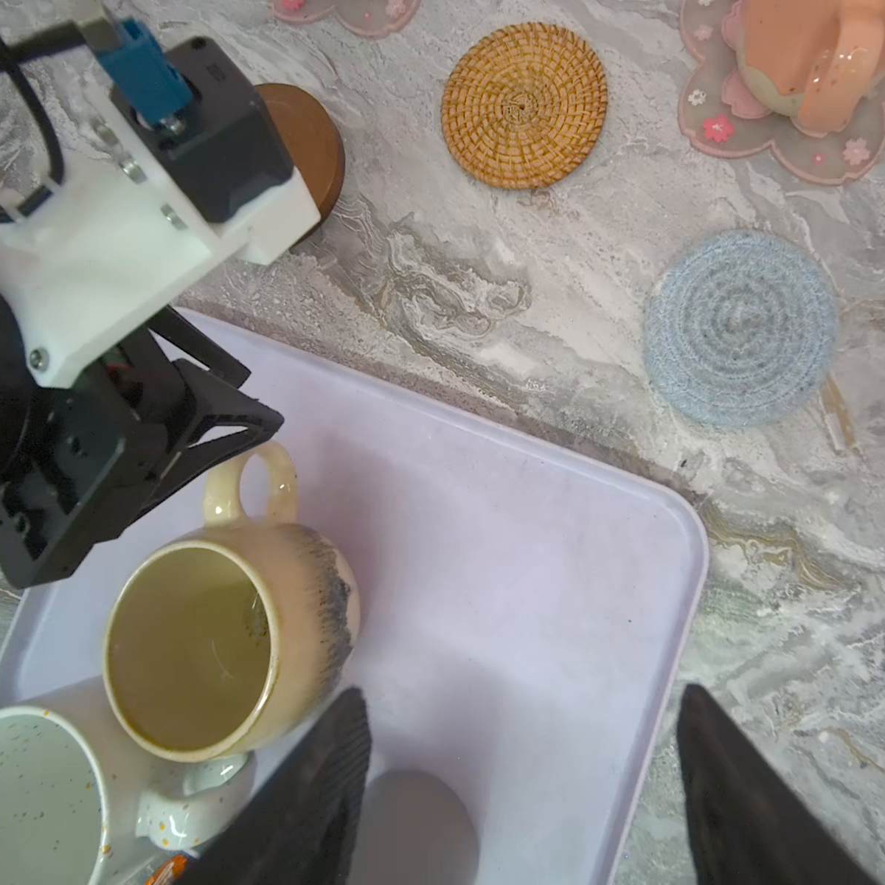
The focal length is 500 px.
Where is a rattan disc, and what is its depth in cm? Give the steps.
Location: (523, 105)
Endpoints: (441, 105), (608, 105)
Span in the image = 608 - 441 = 167 px
True span ~ 10.8 cm
Depth = focal length * true span / span in the image = 500 * 10.8 / 167 = 32.3 cm
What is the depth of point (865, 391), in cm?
27.7
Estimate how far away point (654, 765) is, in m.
0.267
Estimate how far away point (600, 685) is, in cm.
27.2
